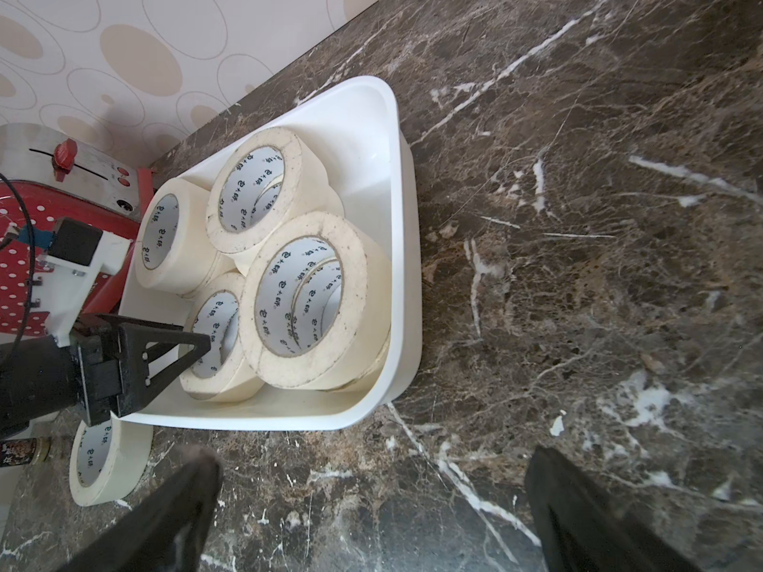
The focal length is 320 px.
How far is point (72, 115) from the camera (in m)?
0.566
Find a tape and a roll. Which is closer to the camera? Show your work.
Tape: at (93, 485), depth ≈ 36.1 cm
Roll: at (287, 179), depth ≈ 26.1 cm
Depths: 26.1 < 36.1
Closer: roll
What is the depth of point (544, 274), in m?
0.217
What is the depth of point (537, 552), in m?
0.181
